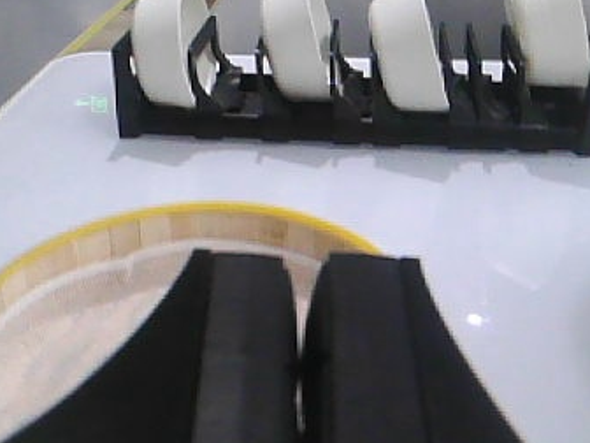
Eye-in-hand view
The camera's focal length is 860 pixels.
If I drew a straight line from the point at column 569, row 428 to the point at column 58, row 275, how long would it be in centimeters? Format: JSON
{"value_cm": 27.6}
Let me know the depth of the point at column 569, row 428. (in centimeters) Format: JSON
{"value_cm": 43.9}
Could you check if the point at column 483, row 282 is closer to the camera than 30 cm? Format: JSON
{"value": false}
Verify: the point at column 301, row 188 has smaller depth from the camera than the point at column 524, row 338. Format: JSON
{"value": false}
which of the point at column 215, row 428 and the point at column 58, row 275 does the camera see from farther away
Format: JSON
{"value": "point at column 58, row 275"}
